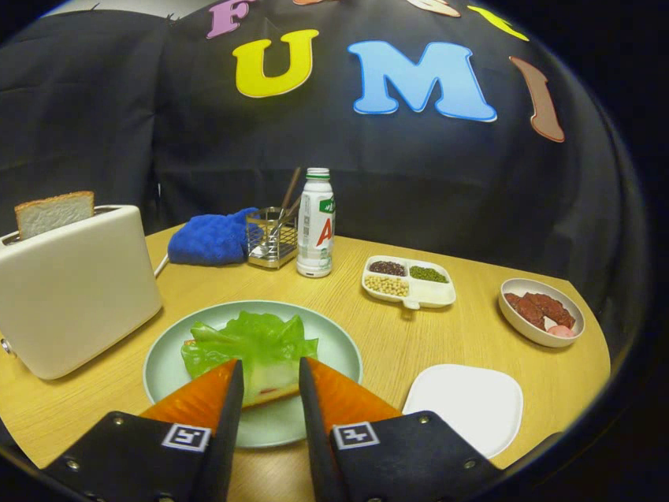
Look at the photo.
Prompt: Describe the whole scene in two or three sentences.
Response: A two-fingered gripper reaches over a light wooden table set with food and kitchen items, including a plate with lettuce on it, a toaster, a bottle, a blue cloth and some dishes. Behind the table hangs a dark cloth backdrop decorated with large colourful letters.

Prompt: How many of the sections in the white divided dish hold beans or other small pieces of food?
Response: Three of the sections hold beans or other small pieces of food.

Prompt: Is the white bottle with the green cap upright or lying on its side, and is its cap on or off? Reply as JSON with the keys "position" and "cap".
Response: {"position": "upright", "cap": "on"}

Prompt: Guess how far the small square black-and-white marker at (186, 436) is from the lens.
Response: Approximately 5 centimetres

